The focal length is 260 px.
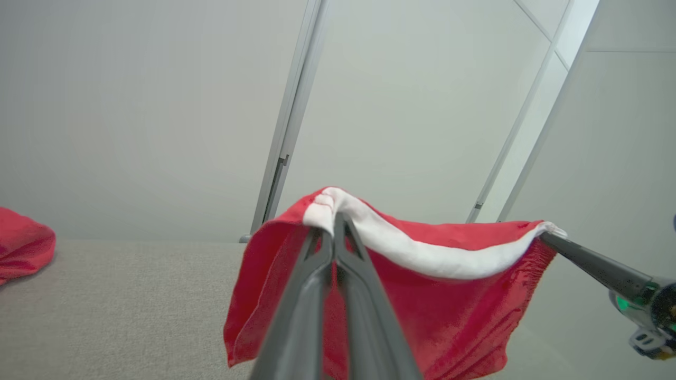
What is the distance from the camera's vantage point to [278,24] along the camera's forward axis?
0.613 m

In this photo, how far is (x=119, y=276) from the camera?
1.024 ft

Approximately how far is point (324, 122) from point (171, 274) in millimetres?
575

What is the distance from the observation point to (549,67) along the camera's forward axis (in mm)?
1107

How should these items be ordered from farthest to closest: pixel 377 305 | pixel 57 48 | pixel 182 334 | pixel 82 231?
1. pixel 82 231
2. pixel 57 48
3. pixel 182 334
4. pixel 377 305

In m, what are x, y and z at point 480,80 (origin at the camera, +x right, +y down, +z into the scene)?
(0.547, -0.470, 0.991)

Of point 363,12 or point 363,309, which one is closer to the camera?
point 363,309

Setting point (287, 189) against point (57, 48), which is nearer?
point (57, 48)

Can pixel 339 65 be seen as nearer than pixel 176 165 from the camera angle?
No

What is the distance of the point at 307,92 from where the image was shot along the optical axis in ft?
2.354

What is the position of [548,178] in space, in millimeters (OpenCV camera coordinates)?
(727, -80, 886)

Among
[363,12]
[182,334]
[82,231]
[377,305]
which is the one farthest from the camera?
[363,12]

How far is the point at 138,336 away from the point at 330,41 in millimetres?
736

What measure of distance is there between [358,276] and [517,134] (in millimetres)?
1381

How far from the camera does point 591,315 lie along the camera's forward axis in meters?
0.718

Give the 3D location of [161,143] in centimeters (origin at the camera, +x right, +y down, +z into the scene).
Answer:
(-41.7, -13.5, 59.5)

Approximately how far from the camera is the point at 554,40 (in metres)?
1.094

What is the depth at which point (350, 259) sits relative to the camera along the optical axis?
0.082 meters

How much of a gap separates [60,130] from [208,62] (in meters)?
0.332

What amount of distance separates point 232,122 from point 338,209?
0.639 meters

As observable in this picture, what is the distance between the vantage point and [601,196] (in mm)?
762

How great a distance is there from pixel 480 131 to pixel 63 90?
131.2 centimetres

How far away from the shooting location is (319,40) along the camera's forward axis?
0.672 meters
